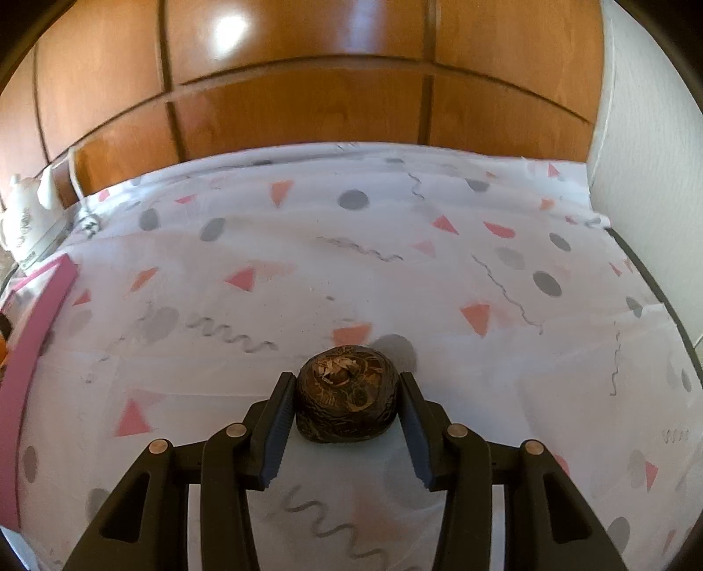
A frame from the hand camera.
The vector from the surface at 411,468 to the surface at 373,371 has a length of 0.047 metres.
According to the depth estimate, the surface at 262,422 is 0.079 metres from the camera.
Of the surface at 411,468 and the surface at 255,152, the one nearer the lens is the surface at 411,468.
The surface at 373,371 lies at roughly 0.104 metres from the camera.
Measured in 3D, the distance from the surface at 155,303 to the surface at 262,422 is 0.148 metres.
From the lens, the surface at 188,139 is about 0.303 metres away.
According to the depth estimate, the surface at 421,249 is 0.202 metres from the camera.
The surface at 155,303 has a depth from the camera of 0.165 metres.
